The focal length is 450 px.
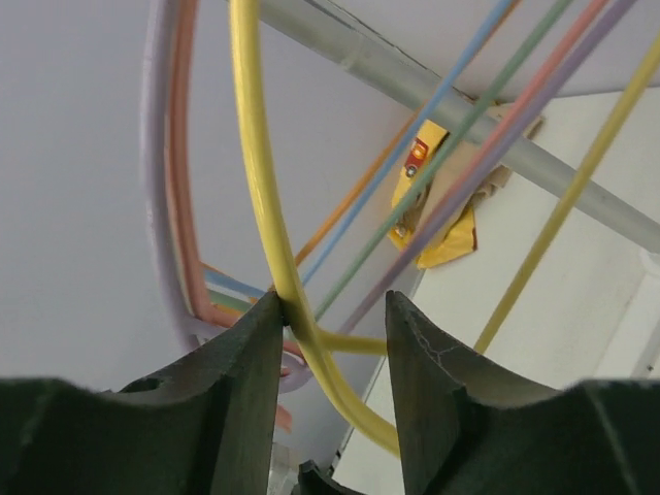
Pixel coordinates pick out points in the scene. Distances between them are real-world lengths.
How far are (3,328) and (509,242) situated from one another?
0.691 metres

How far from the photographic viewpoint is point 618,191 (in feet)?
1.594

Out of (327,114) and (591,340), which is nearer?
(591,340)

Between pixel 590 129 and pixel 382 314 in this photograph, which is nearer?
pixel 590 129

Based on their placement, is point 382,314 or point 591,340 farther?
point 382,314

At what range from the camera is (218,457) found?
6.5 centimetres

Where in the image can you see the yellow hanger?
[256,175]

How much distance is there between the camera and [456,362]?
8.6 centimetres

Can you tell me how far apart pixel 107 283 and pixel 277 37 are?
0.429 metres

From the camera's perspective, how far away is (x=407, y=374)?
0.328ft

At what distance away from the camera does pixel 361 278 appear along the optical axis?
78.9 cm

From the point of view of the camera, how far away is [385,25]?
0.643m

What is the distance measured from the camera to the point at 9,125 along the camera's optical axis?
555 millimetres

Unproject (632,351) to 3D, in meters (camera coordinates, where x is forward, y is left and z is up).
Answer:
(0.399, -0.278, -0.095)

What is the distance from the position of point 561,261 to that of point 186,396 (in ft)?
1.773

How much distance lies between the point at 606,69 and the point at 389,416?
550 mm

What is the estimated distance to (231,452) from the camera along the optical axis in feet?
0.237

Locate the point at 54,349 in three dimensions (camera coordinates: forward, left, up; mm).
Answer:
(630, 387, -143)
